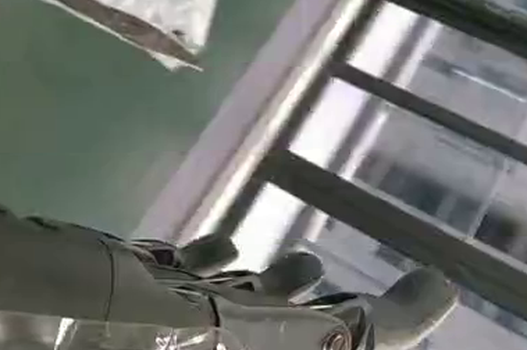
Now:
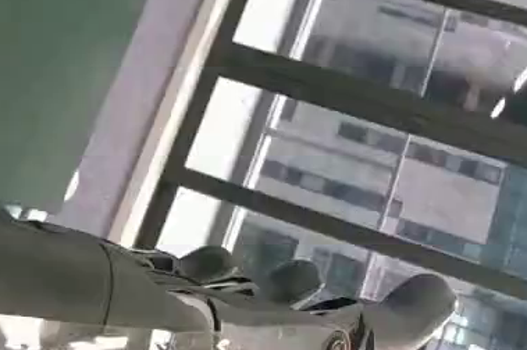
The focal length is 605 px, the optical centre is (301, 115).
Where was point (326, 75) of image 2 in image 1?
[372, 201]
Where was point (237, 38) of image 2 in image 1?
[292, 147]
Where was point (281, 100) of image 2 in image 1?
[323, 216]
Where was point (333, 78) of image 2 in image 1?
[379, 205]
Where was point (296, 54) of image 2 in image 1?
[347, 172]
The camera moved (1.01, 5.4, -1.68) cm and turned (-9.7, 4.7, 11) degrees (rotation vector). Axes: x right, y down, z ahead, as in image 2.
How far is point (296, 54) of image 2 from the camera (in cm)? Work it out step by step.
In image 1: (347, 172)
Lens distortion: small
With the camera's turn undone = (347, 172) rotated by (9.7, -4.7, -11) degrees = (298, 65)
Shift in y = 65 - 54 = 11 px
Pixels from centre = 65 - 115 = -50 px
Depth = (focal length * move down - pixels from centre * move ahead) / shift = (605 * 5.4 - (-50) * (-1.68)) / 11 = (3267 - 84) / 11 = 3183 / 11 = 289.4 cm
